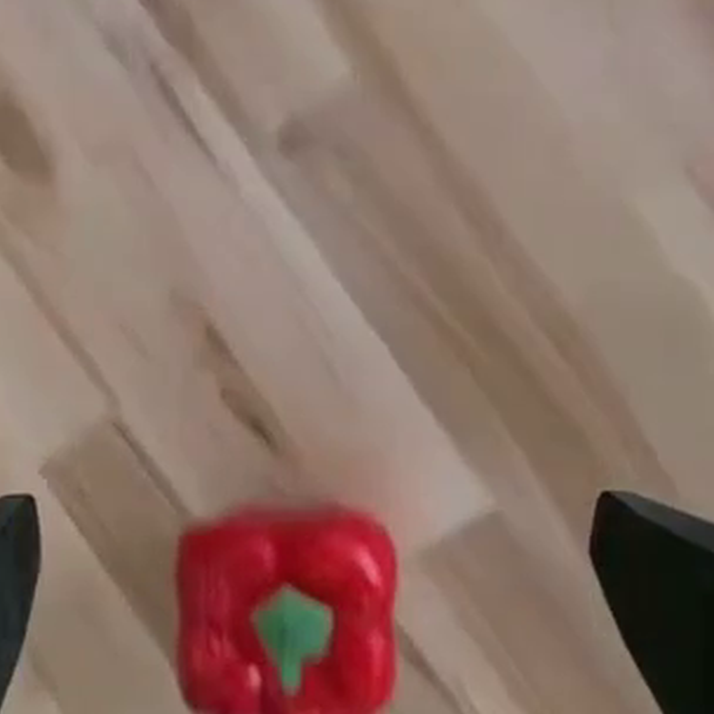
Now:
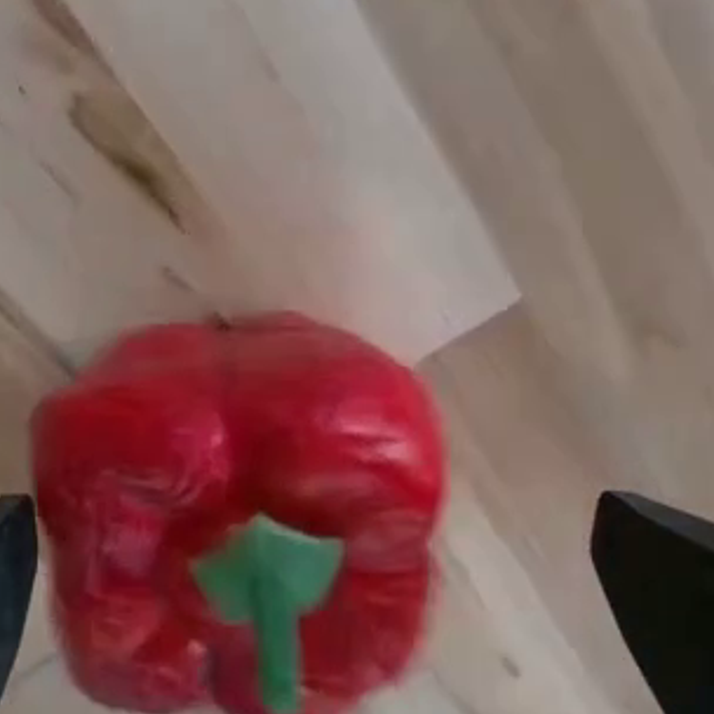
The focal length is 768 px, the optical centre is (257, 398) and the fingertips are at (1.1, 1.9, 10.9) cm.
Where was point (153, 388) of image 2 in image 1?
[236, 523]
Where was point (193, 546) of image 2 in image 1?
[252, 607]
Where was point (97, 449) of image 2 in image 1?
[204, 553]
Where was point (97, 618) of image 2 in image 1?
[198, 651]
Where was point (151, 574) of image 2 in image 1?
[229, 622]
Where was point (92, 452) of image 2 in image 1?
[202, 555]
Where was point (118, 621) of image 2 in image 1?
[209, 652]
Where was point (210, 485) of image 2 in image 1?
[262, 572]
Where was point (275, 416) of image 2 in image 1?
[298, 532]
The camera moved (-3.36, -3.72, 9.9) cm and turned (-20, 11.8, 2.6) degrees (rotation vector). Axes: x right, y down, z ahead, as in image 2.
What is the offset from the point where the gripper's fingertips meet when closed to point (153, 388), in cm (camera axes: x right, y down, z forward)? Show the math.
Match in image 1: (236, 523)
Lens distortion: small
Corrected for the turn = (236, 523) rotated by (20, -11.8, -2.6) degrees = (72, 256)
Shift in y = 256 - 388 = -132 px
Pixels from centre = 256 - 398 = -142 px
Depth = (focal length * move down - pixels from centre * move ahead) / shift = (768 * (-3.72) - (-142) * 9.9) / (-132) = (-2856.96 - (-1405.8)) / (-132) = -1451.16 / (-132) = 11.0 cm
Right of the camera = (x - centre x) * depth / focal length = (153 - 257) * 11.0 / 768 = -1.5 cm
Down from the camera = (y - centre y) * depth / focal length = (388 - 398) * 11.0 / 768 = -0.1 cm
Offset = (right, down, depth) - fingertips = (-1.5, -0.1, 11.0) - (1.1, 1.9, 10.9) = (-2.6, -2.0, 0.1) cm
If I closed now, would that point be between the fingertips? no
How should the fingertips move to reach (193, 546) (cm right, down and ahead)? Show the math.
Match in image 1: (252, 607)
Lens distortion: small
Corrected for the turn = (252, 607) rotated by (20, -11.8, -2.6) degrees = (96, 338)
Shift in y = 338 - 546 = -208 px
Pixels from centre = 338 - 398 = -60 px
Depth = (focal length * move down - pixels from centre * move ahead) / shift = (768 * (-3.72) - (-60) * 9.9) / (-208) = (-2856.96 - (-594)) / (-208) = -2262.96 / (-208) = 10.9 cm
Right of the camera = (x - centre x) * depth / focal length = (193 - 257) * 10.9 / 768 = -0.9 cm
Down from the camera = (y - centre y) * depth / focal length = (546 - 398) * 10.9 / 768 = 2.1 cm
Offset = (right, down, depth) - fingertips = (-0.9, 2.1, 10.9) - (1.1, 1.9, 10.9) = (-2.0, 0.2, 0.0) cm
If I closed now, would that point be between the fingertips? yes
